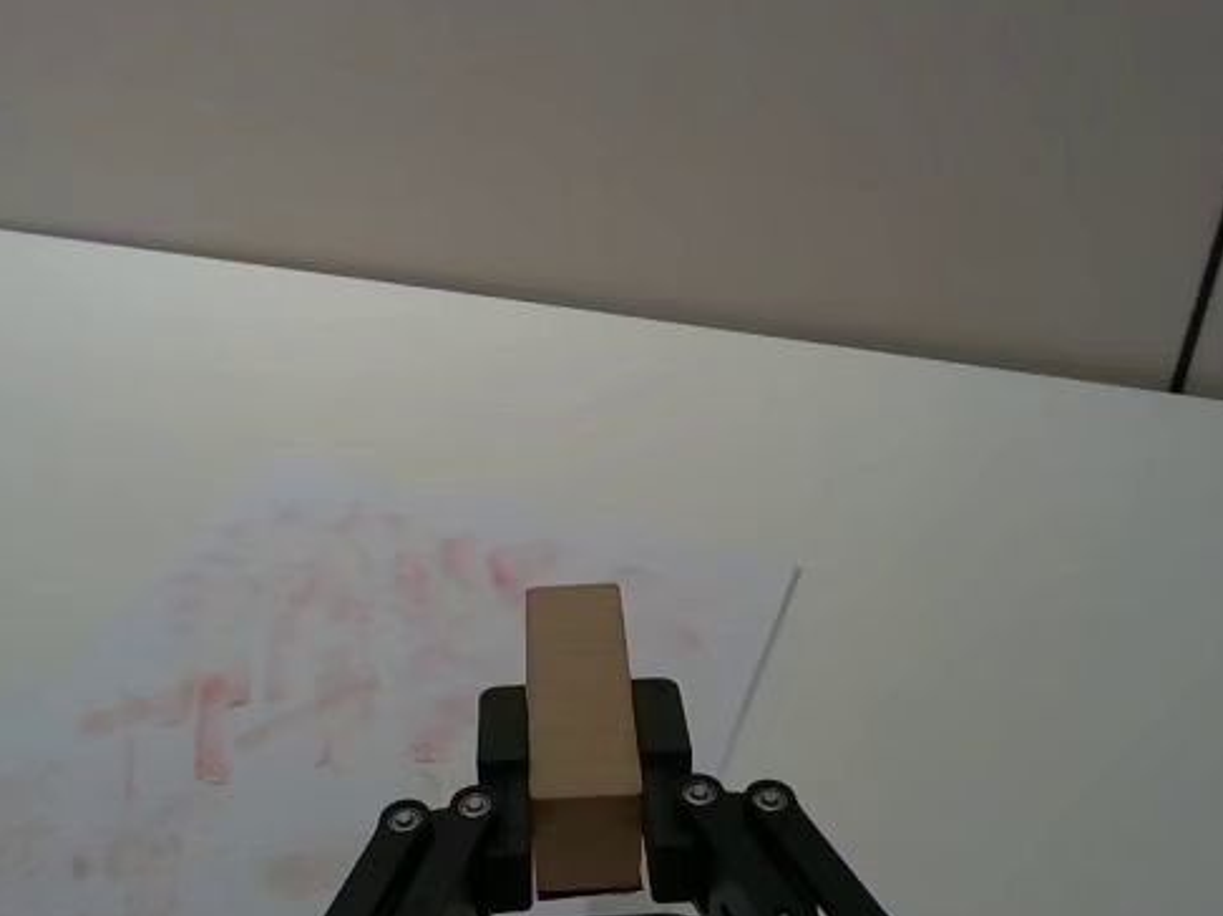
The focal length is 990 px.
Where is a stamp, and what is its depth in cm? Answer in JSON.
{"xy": [582, 723], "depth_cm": 16.6}
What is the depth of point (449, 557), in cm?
34.0
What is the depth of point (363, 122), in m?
0.489
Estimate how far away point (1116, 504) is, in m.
0.332
